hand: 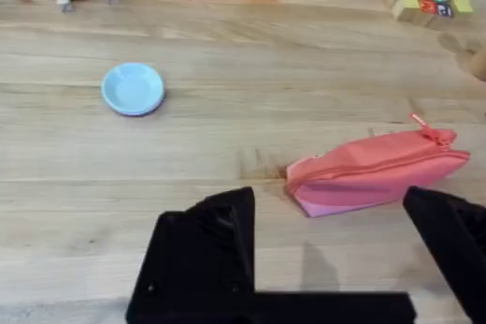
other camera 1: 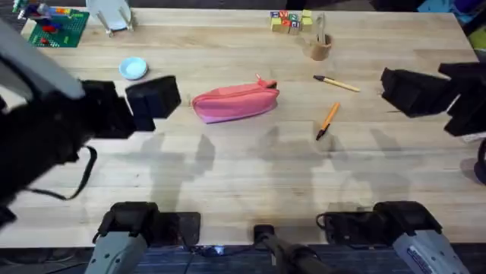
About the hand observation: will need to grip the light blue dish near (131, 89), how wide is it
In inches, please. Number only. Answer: 3.2
